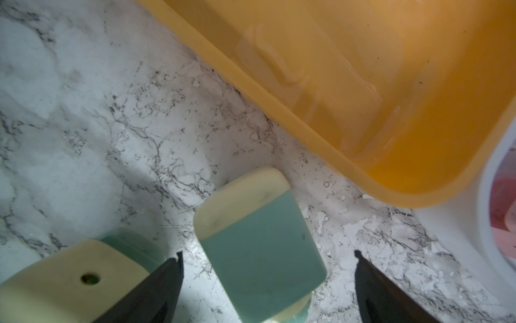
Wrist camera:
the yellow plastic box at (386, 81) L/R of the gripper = right
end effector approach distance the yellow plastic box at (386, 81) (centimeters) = 12.7
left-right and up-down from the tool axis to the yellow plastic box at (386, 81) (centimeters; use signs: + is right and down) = (11.8, -7.7)
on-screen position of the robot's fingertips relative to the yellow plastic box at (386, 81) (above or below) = below
